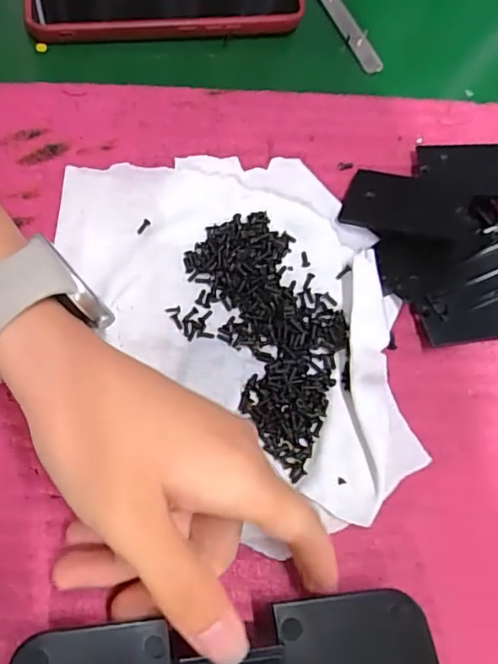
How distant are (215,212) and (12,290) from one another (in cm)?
12.8

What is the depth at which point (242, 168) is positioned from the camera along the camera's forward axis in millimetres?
293

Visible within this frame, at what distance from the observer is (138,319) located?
255 mm

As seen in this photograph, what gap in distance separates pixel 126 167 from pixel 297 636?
0.739 ft

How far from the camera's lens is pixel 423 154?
0.32m

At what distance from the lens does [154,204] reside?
10.72 inches

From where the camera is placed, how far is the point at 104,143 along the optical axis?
28.1 centimetres

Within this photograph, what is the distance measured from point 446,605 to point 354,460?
0.221 feet

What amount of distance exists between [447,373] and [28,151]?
0.24m

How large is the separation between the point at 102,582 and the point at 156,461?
0.07 meters

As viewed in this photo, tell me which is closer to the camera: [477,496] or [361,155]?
[477,496]

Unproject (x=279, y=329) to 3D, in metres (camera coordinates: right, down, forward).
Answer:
(0.011, -0.002, 0.263)

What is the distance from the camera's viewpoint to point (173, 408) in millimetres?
181

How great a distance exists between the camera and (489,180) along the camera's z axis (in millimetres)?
307

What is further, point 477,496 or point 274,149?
point 274,149

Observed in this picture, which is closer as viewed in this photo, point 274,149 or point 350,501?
point 350,501

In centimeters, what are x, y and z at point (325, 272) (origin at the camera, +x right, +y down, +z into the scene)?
(3.4, -3.0, 28.5)

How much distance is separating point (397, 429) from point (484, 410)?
0.05 meters

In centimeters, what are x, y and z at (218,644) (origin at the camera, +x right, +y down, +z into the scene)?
(-1.1, 9.8, 17.3)

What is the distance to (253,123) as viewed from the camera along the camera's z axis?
30.6cm

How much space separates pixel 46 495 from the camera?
0.22 metres

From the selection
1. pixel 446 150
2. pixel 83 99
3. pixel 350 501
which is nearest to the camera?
pixel 350 501

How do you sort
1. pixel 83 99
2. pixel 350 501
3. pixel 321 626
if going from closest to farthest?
pixel 321 626 < pixel 350 501 < pixel 83 99
